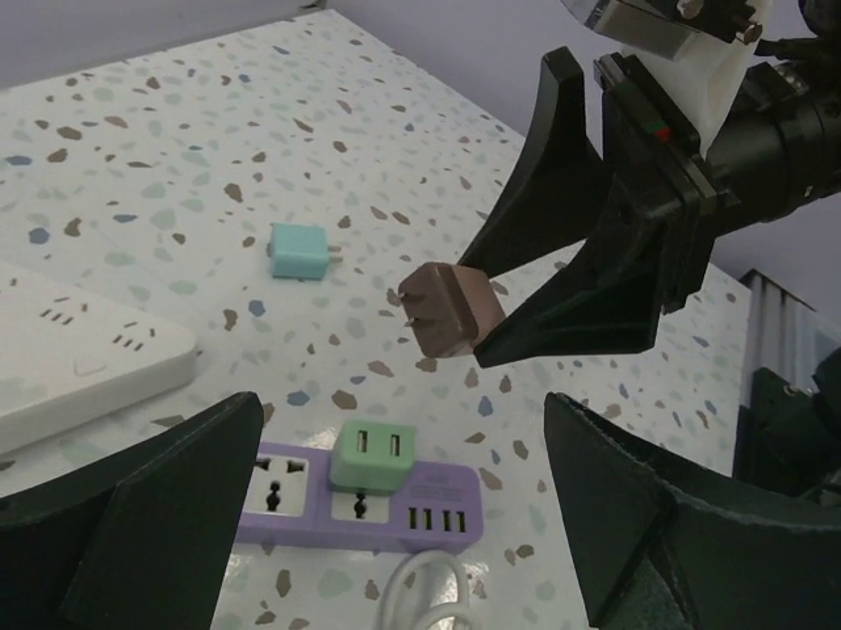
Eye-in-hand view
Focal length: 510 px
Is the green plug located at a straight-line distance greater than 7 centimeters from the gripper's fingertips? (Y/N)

Y.

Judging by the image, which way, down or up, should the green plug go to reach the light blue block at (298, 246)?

Up.

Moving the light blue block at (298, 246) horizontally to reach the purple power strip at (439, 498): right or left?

Right.

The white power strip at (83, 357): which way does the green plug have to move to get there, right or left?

Left.

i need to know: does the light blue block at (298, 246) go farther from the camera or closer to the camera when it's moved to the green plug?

Closer.

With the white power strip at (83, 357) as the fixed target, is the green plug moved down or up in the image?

Up.

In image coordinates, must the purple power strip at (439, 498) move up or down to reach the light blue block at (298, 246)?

Up.

